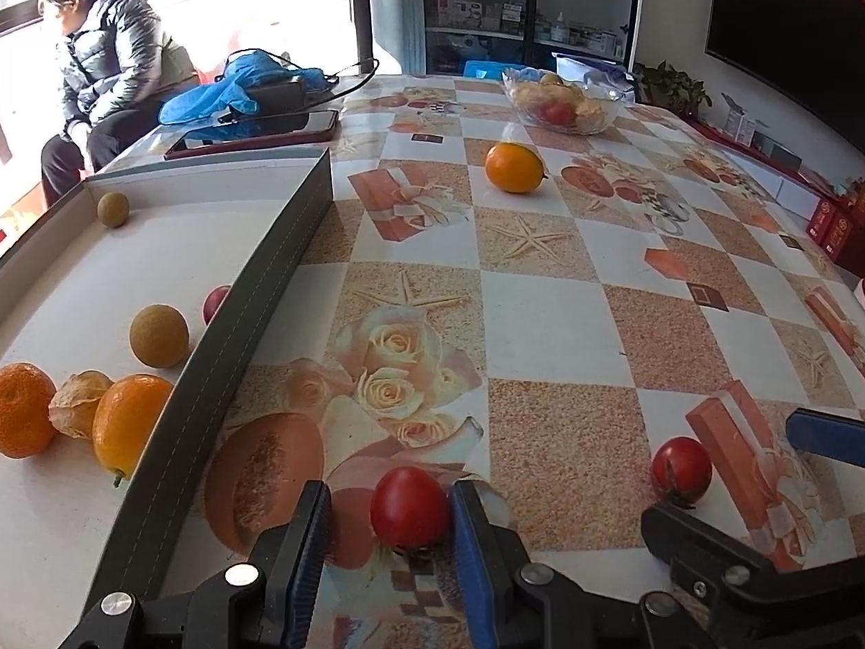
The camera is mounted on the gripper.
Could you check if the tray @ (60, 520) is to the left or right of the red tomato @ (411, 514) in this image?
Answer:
left
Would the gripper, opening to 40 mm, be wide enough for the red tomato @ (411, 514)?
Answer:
yes
